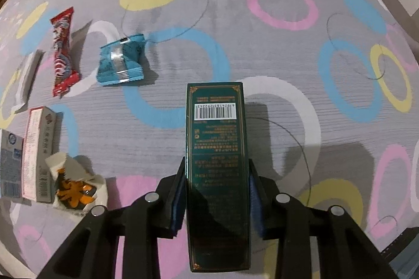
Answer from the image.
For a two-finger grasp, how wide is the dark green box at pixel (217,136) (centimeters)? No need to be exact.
Something like 3 centimeters.

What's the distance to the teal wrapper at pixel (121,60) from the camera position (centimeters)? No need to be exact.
The teal wrapper at pixel (121,60) sits about 14 centimeters away.

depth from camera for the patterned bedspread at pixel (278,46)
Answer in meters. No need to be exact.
The patterned bedspread at pixel (278,46) sits about 0.17 meters away.

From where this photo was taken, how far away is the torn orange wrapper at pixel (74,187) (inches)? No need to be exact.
Its depth is about 5 inches.

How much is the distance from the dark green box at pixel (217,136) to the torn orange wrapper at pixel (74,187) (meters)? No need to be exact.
It's about 0.13 meters.

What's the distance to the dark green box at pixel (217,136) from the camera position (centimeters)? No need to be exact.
The depth is 10 centimeters.

